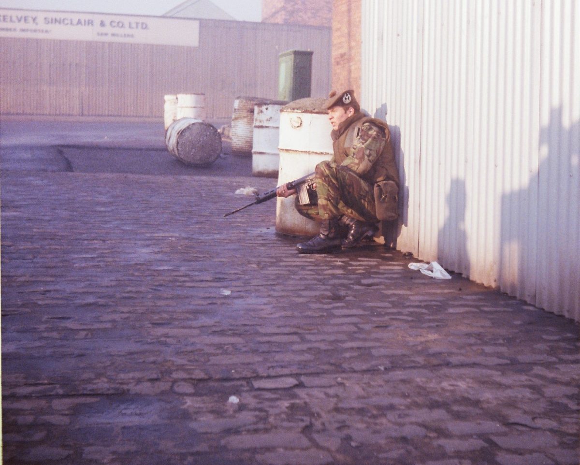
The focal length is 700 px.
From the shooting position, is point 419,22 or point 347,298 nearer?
point 347,298

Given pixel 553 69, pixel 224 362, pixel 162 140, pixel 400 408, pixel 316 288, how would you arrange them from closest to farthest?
pixel 400 408 < pixel 224 362 < pixel 553 69 < pixel 316 288 < pixel 162 140

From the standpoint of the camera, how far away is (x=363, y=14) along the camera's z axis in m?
7.67

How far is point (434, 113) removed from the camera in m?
6.10

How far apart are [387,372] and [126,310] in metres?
1.85

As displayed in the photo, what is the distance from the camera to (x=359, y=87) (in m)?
11.9

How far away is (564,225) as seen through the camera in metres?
4.42

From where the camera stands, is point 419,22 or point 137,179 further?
point 137,179

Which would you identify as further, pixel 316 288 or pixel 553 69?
pixel 316 288

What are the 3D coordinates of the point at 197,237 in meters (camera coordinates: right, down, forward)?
(-0.97, 0.05, 7.36)

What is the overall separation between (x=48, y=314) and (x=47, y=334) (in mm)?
445

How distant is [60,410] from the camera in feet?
9.48

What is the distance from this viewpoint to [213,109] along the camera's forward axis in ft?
112

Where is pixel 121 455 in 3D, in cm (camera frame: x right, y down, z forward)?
(-60, 80, 250)

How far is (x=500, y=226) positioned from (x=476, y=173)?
53 cm

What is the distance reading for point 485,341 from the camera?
13.1 ft

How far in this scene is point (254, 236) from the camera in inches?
299

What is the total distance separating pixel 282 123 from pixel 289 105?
237 millimetres

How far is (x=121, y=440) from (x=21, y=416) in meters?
0.49

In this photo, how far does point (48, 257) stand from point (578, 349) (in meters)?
4.29

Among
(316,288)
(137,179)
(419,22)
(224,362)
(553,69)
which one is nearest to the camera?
(224,362)

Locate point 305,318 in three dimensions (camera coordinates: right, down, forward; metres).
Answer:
(0.10, 0.54, 4.41)

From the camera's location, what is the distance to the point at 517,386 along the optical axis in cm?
329
